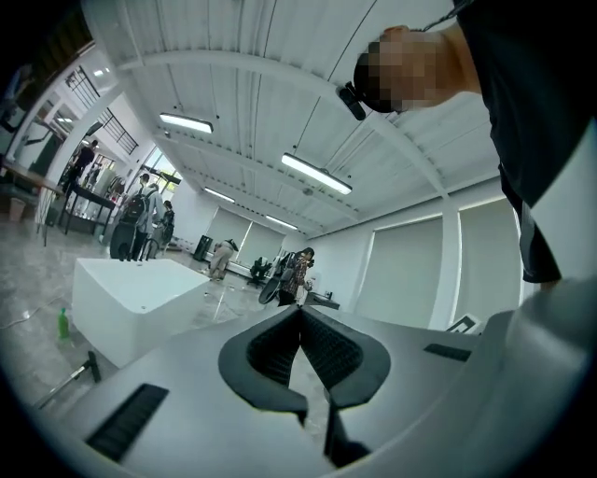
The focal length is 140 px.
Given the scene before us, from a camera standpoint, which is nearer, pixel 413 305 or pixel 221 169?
pixel 413 305

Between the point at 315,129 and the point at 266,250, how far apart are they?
13.758 ft

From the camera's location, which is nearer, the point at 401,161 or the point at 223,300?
the point at 401,161

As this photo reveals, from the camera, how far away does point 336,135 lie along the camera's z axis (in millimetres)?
1594

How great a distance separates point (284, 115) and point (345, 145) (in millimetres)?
915

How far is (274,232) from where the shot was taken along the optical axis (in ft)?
16.730

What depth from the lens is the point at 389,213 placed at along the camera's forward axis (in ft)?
8.707

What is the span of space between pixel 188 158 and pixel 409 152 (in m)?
5.064

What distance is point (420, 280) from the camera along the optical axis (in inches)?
67.06

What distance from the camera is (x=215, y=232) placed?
4.765 m

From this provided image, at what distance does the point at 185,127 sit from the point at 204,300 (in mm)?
3551

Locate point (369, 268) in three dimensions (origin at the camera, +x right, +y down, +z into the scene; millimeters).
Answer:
(1505, 649, 2756)

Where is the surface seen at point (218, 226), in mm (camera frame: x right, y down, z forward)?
(-2943, -421, 4777)

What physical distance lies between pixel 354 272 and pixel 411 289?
4.386 feet

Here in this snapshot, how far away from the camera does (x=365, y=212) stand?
3050 mm

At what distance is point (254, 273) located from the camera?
4937 millimetres

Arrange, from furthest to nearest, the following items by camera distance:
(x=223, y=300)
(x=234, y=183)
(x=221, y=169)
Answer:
1. (x=234, y=183)
2. (x=221, y=169)
3. (x=223, y=300)

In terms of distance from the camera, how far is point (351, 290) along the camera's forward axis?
9.277ft

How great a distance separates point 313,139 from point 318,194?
1300 mm

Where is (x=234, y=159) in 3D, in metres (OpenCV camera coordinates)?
(-1.323, -1.628, 2.546)

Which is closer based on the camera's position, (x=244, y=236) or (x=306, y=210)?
(x=306, y=210)

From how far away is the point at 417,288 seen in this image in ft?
5.571

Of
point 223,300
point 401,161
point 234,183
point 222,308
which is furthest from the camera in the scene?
point 234,183
